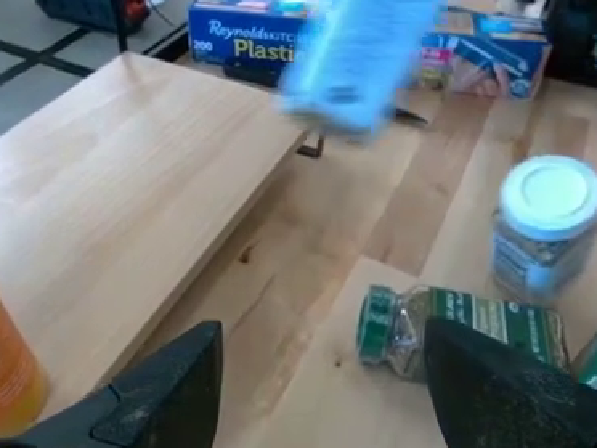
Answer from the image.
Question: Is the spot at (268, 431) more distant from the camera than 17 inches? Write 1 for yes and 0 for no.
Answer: 0

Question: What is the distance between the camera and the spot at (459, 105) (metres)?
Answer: 0.517

